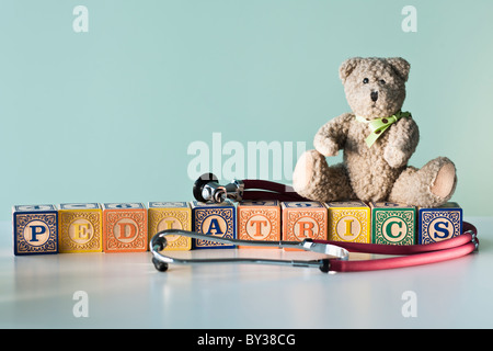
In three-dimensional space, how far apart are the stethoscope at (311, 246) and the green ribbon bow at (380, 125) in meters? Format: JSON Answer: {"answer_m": 0.170}
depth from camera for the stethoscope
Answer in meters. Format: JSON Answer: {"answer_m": 1.105}
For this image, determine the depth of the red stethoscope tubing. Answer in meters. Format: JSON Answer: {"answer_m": 1.144}
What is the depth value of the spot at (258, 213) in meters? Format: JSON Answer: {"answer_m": 1.175}
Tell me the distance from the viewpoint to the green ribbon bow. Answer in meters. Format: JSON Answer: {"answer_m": 1.203}
